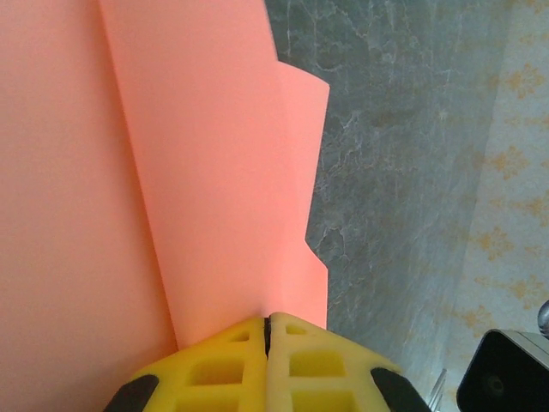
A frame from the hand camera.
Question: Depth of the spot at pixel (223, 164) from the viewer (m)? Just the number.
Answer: 0.074

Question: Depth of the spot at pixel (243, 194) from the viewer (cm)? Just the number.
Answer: 8.0

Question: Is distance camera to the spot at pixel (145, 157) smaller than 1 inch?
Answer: Nope.

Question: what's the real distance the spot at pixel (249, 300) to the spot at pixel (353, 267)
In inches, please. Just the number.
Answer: 3.5

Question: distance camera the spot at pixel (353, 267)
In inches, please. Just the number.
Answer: 6.4

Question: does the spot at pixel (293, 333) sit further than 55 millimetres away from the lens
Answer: Yep.

